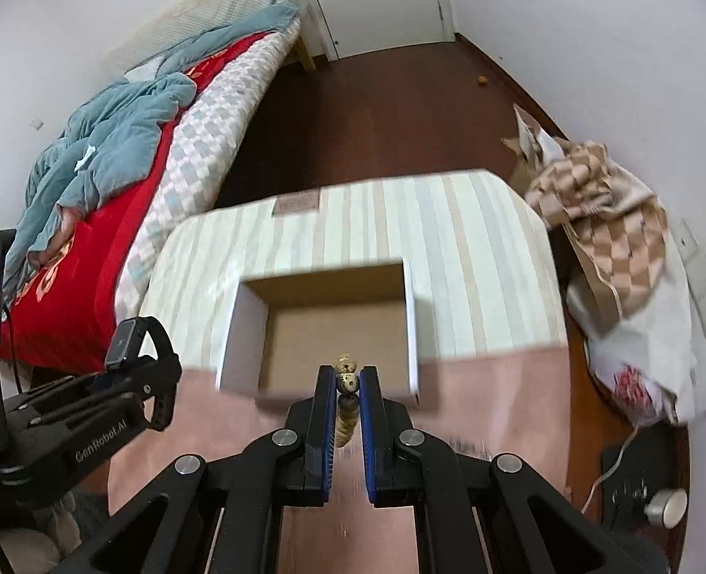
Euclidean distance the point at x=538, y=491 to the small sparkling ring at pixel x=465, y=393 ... Small sparkling ring not found
